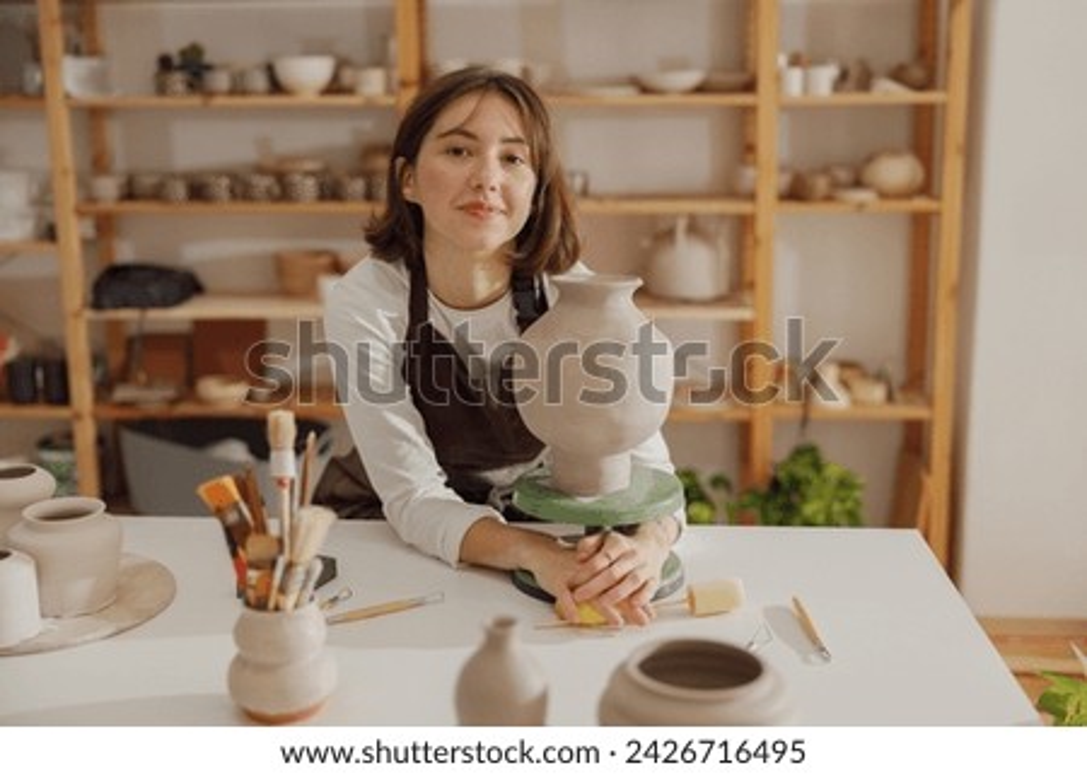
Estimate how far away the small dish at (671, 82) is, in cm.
340.7
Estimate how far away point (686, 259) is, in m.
3.547
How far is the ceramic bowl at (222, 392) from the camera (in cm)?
360.2
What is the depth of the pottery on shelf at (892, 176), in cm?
347.5
